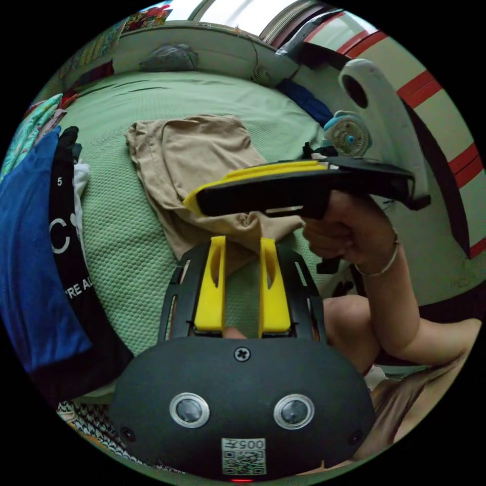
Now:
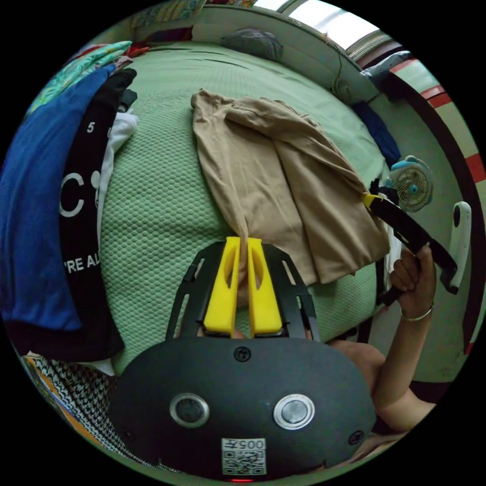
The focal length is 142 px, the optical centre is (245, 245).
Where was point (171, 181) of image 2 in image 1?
[129, 204]
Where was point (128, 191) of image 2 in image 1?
[99, 223]
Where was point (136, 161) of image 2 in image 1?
[98, 199]
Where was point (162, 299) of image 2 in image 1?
[151, 298]
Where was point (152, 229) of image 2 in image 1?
[125, 244]
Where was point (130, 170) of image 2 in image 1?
[95, 207]
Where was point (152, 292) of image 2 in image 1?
[141, 295]
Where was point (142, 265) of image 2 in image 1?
[126, 275]
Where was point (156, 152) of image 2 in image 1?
[111, 187]
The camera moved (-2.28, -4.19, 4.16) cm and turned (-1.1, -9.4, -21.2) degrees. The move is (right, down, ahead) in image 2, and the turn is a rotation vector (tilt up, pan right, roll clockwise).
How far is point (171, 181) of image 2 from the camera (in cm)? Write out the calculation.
In image 1: (129, 204)
Lens distortion: too large to triangulate
Estimated depth: about 15.3 cm
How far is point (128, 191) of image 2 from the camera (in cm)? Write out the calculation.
In image 1: (99, 223)
Lens distortion: too large to triangulate
Estimated depth: about 13.3 cm
